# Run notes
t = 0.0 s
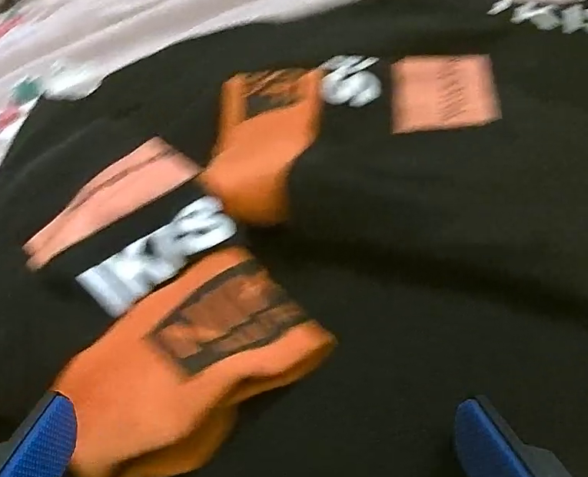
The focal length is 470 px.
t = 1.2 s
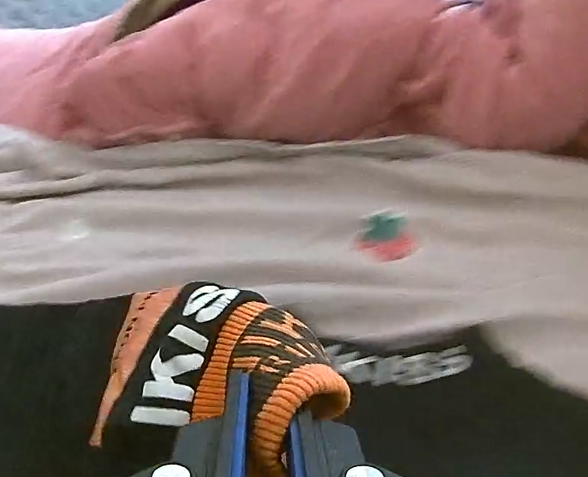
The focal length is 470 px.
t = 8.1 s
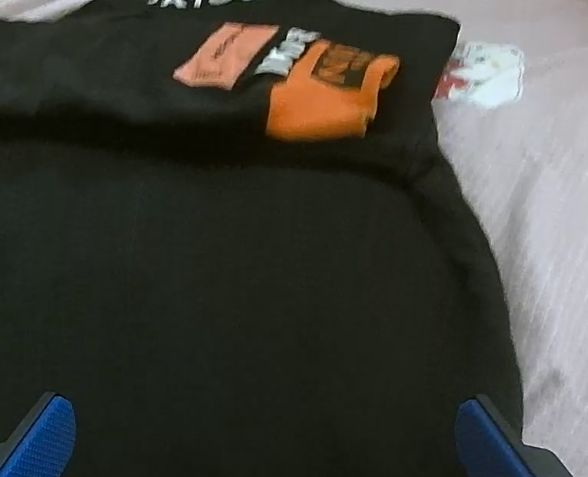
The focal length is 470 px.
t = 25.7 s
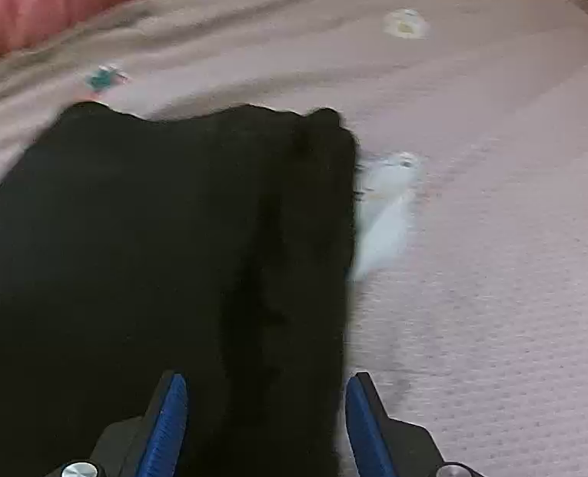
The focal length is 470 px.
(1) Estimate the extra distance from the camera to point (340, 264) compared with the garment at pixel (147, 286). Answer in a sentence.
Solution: The gap is 4.2 centimeters.
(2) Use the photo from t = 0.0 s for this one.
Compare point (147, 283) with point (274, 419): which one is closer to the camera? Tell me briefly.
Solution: Point (274, 419), by the look of it.
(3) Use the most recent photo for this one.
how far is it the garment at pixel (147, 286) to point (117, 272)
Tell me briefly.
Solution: Around 1.5 centimeters.
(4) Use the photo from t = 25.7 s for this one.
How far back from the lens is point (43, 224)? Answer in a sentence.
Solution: I'd estimate 18.9 centimeters.
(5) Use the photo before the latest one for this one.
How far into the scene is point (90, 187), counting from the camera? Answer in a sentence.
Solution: I'd say 20.5 centimeters.
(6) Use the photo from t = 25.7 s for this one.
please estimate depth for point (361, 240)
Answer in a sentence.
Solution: I'd estimate 22.6 centimeters.
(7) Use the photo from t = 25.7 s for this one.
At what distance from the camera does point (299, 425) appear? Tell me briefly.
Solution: Somewhere near 13.9 centimeters.
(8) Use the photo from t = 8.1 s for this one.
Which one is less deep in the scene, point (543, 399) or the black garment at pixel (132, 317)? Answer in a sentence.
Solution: Point (543, 399) sits closer.
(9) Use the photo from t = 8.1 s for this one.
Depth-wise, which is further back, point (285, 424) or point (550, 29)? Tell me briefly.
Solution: Point (550, 29).
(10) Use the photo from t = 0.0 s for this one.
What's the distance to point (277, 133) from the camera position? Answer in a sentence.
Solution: That's 20.1 centimeters.
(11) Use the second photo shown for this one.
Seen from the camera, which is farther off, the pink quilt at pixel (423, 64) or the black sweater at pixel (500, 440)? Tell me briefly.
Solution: The pink quilt, by depth.
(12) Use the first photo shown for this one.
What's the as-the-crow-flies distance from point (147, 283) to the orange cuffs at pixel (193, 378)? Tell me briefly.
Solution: About 4.1 centimeters apart.
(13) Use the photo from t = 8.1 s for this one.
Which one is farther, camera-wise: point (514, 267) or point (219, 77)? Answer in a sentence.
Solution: Point (219, 77) is further.
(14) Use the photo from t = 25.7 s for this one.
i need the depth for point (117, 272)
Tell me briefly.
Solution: Close to 16.2 centimeters.
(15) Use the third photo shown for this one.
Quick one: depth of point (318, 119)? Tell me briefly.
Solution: 21.9 centimeters or so.
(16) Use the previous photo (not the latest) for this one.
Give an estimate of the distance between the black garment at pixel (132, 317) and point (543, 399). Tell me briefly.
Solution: roughly 14.5 centimeters
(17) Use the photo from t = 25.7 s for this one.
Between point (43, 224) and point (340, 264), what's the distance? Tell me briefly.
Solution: About 13.3 centimeters.
